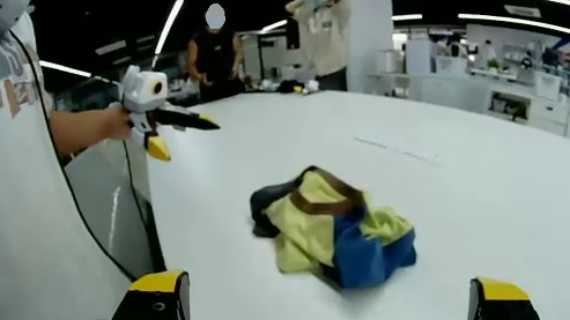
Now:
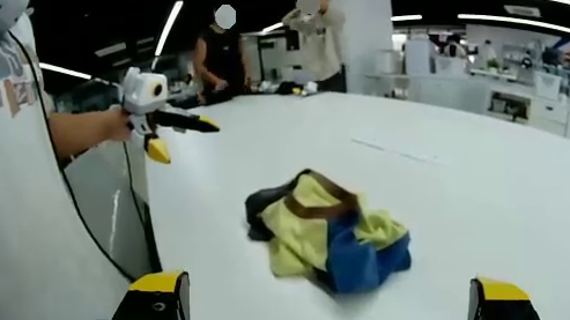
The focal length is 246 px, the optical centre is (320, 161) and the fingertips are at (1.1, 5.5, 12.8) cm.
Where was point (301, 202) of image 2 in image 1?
[307, 198]
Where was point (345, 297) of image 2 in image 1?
[351, 292]
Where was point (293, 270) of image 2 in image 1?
[299, 266]
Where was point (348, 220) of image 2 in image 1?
[354, 216]
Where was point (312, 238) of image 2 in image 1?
[319, 234]
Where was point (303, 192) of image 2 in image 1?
[309, 188]
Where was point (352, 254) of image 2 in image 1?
[358, 249]
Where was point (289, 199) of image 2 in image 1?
[295, 195]
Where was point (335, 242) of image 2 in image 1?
[342, 237]
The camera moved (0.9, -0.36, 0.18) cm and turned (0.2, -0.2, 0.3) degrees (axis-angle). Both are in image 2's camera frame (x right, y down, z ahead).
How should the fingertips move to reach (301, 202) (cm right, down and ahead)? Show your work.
Same point in image 1: (307, 198)
Lens distortion: small
Corrected for the turn = (307, 198) rotated by (-0.2, 0.2, -0.3) degrees = (308, 199)
Disparity in x = 308 − 301 = 7 px, too small to triangulate
Depth ≈ 33.6 cm
Right of the camera = (x − centre x) × depth ÷ focal length = (301 − 320) × 33.6 ÷ 246 = -2.6 cm
Down from the camera = (y − centre y) × depth ÷ focal length = (202 − 161) × 33.6 ÷ 246 = 5.6 cm
Offset = (right, down, depth) − fingertips = (-2.6, 5.6, 33.6) − (1.1, 5.5, 12.8) = (-3.7, 0.1, 20.8) cm
Between the fingers? no
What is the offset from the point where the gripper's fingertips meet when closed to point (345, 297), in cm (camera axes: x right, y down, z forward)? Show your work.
Same point in image 1: (351, 292)
Lens distortion: too large to triangulate
Depth ≈ 25.2 cm
Right of the camera ≈ 2.8 cm
Down from the camera ≈ 15.7 cm
Offset = (right, down, depth) − fingertips = (2.8, 15.7, 25.2) − (1.1, 5.5, 12.8) = (1.7, 10.2, 12.4) cm
Between the fingers? no
